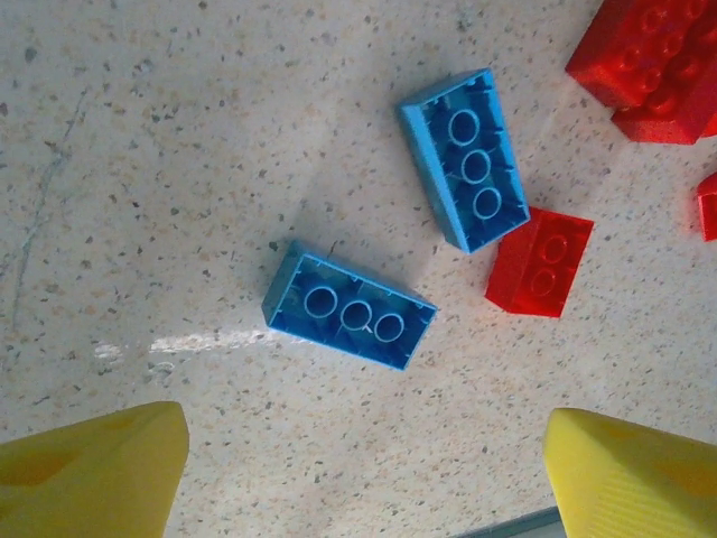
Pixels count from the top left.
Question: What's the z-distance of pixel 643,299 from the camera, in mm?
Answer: about 257 mm

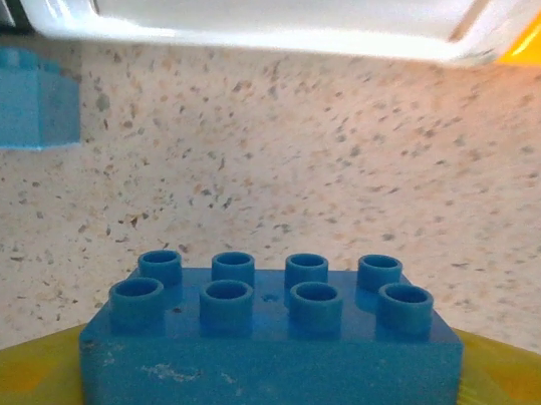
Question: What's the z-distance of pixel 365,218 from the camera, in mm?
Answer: about 145 mm

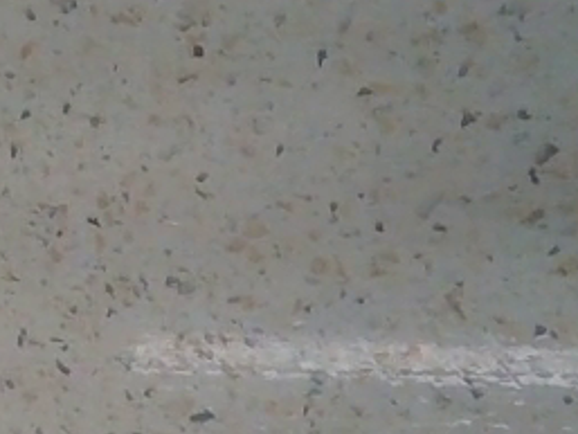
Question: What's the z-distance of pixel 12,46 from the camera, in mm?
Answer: about 170 mm

